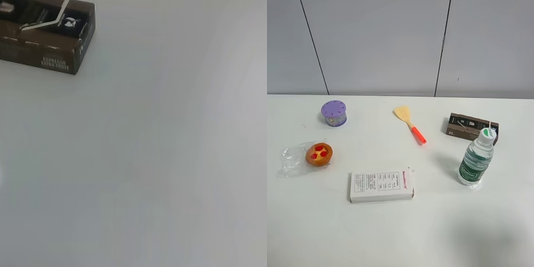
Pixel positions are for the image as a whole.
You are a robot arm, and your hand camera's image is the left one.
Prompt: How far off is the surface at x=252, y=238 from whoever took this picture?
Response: Approximately 15.2 inches.

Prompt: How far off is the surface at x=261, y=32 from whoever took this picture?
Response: Approximately 22.7 inches.

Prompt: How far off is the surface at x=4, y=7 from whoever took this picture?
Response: Approximately 19.8 inches.

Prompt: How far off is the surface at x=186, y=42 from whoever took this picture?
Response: Approximately 21.9 inches.

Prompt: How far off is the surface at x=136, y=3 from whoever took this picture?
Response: Approximately 23.6 inches.

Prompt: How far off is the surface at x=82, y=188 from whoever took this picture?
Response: Approximately 15.9 inches.

